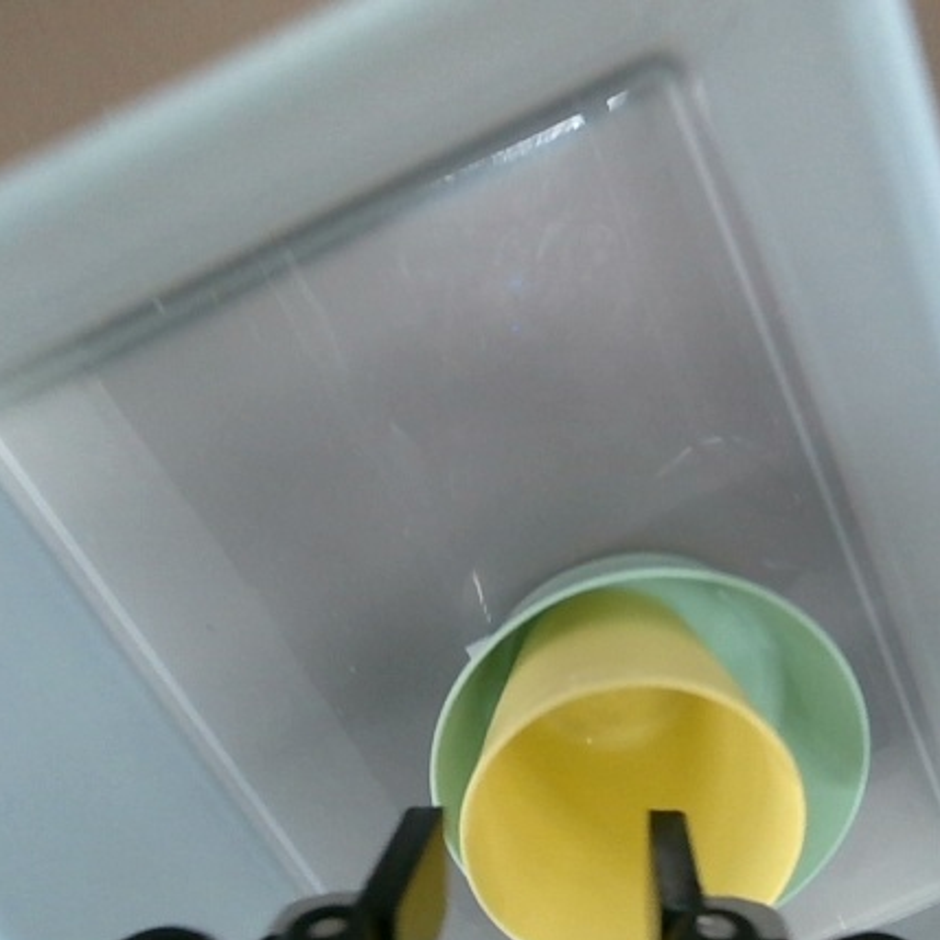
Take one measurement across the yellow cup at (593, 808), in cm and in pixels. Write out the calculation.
True size: about 7.1 cm
Endpoints: (480, 900), (738, 693)
Size in the image = sqrt((738 - 480)^2 + (900 - 693)^2) = 331 px
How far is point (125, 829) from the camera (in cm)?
24.6
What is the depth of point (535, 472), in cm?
24.8
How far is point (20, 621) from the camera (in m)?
0.236
